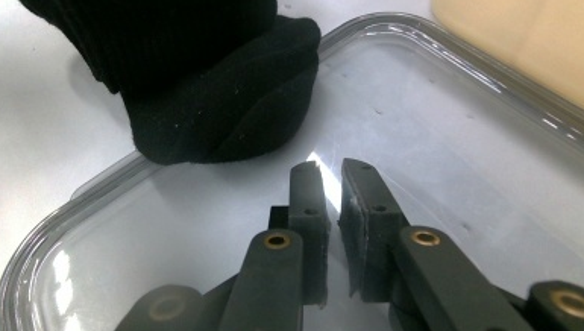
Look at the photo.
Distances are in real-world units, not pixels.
Prompt: Any idea how far the point at [170, 131] is from the point at [571, 44]? Roughly is fine.
Response: 137 mm.

Prompt: Any idea how far the point at [243, 226] is from the point at [445, 175]? Roughly is fine.
Response: 74 mm.

Prompt: Any idea how far the point at [358, 277] is from the point at [229, 120]? Roughly is fine.
Response: 69 mm.

Prompt: Tell me how far into the scene the point at [571, 44] sits, measured from the camera. Roughly is fine.
Response: 104 mm.

Prompt: Please tell me the depth of the point at [445, 175] as seen from the camera. Roughly is fine.
Response: 114 mm.

Prompt: How much distance separates the camera from the point at [243, 226]? Roughly is fine.
Response: 119 mm.

Prompt: Tell me the distance from the viewpoint to the point at [358, 277]. Roughly is fine.
Response: 78 mm.

Prompt: Looking at this photo, what's the depth of the point at [170, 131]? Roughly is fine.
Response: 119 mm.

